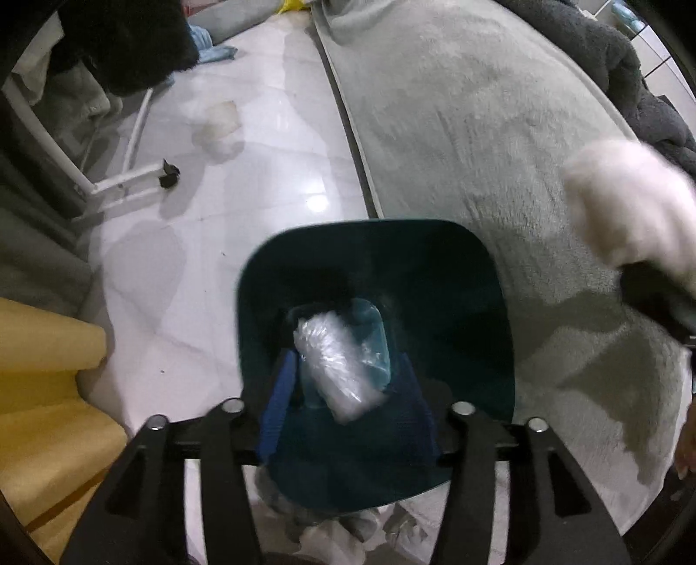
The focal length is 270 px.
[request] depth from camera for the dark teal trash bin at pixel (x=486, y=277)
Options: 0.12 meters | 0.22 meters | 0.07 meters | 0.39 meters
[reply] 0.22 meters
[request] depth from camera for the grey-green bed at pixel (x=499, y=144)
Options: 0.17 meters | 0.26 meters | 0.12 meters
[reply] 0.17 meters
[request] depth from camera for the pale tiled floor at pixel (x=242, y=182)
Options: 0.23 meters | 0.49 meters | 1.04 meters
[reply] 0.49 meters
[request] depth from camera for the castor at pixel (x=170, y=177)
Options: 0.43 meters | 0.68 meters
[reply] 0.43 meters
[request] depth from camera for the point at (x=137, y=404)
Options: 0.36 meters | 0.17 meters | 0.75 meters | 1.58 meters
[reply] 0.36 meters
